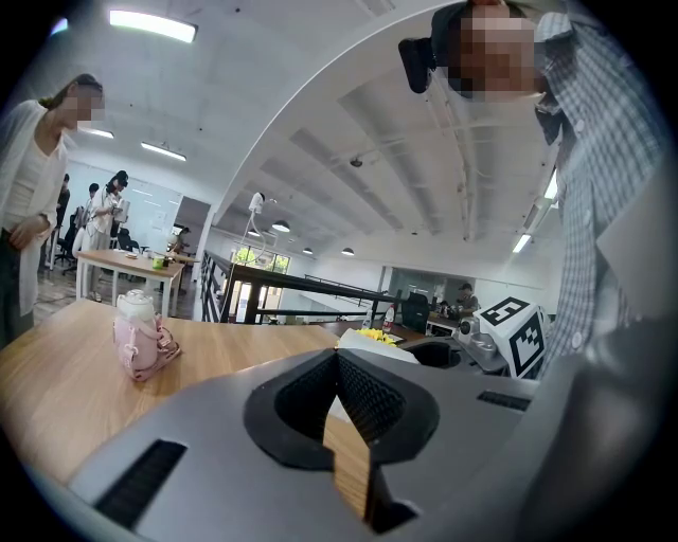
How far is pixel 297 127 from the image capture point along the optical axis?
1.024 metres

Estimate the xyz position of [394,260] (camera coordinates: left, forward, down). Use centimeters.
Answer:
(-199.1, 542.0, -34.6)

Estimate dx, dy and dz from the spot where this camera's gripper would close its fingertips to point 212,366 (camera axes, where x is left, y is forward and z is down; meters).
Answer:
(0.339, 0.208, 0.201)

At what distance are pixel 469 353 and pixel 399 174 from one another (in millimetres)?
3585

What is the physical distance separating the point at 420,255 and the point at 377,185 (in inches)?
110.89

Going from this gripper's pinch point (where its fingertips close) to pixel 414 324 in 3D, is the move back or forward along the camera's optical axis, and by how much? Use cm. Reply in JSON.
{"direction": "forward", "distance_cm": 192.5}

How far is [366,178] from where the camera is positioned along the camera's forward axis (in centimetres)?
342.0

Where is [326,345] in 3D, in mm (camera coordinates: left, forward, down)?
(51, 691, 344)

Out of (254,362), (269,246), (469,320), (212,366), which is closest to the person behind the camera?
(469,320)

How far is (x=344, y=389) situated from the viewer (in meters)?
0.086

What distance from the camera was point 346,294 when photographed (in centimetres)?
144.5

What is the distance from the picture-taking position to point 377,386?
0.211ft

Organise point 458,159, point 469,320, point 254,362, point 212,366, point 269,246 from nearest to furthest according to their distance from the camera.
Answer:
point 469,320, point 212,366, point 254,362, point 458,159, point 269,246

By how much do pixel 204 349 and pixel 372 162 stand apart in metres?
3.622

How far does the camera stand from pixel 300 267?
234.72 inches

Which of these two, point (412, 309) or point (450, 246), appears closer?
point (412, 309)

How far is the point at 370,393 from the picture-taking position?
68 mm

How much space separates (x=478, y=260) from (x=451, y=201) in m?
2.173

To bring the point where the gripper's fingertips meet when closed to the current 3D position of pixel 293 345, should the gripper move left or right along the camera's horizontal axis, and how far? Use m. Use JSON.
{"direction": "left", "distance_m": 0.188}

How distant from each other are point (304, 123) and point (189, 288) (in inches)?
166.39

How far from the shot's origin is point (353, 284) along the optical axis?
5.738 m

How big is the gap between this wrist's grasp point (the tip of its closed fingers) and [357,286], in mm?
5633

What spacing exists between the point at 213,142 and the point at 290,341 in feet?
15.490

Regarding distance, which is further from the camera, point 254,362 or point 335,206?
point 335,206

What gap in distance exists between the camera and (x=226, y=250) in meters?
5.271

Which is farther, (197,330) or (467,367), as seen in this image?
(197,330)

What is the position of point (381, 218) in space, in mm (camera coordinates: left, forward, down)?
(-1425, 4939, -1697)
